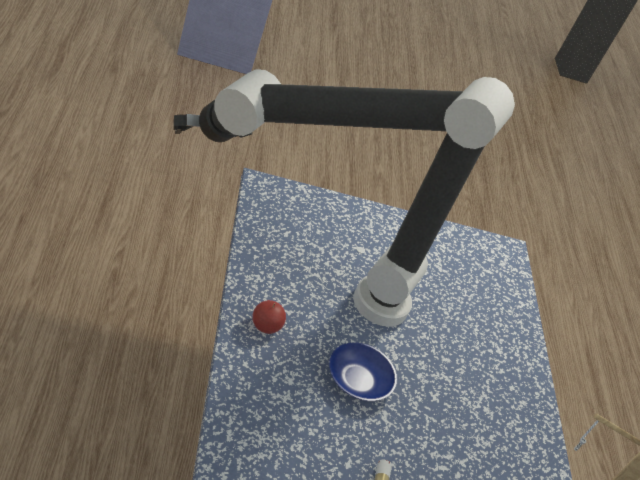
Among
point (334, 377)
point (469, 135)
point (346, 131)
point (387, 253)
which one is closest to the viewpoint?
point (469, 135)

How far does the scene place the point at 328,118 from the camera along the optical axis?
1622mm

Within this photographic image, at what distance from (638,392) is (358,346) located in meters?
1.500

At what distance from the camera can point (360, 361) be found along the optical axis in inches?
69.93

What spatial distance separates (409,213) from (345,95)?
274mm

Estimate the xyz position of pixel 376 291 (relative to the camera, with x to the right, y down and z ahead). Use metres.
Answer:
(0.116, 0.106, 1.831)

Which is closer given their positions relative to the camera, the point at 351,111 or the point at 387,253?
the point at 351,111

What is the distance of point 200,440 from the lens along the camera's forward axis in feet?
5.073

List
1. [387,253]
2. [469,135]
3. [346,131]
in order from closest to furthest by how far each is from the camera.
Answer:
[469,135] < [387,253] < [346,131]

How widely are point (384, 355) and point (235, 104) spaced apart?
574 mm

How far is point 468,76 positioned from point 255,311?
259.4 cm

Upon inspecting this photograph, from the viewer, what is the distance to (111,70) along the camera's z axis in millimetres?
3266

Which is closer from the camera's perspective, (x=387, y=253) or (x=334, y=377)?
(x=334, y=377)

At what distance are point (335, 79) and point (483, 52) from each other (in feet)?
3.092

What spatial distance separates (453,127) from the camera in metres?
1.553

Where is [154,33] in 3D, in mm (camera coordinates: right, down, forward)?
(-655, -817, 3522)

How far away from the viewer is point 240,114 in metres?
1.648

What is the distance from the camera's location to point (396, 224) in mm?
2126

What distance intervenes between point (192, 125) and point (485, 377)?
79.8cm

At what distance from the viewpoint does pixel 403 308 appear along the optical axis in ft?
6.162

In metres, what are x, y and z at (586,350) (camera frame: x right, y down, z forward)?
(0.887, 0.368, 2.964)

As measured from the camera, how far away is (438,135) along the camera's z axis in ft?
11.874

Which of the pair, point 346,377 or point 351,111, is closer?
point 351,111
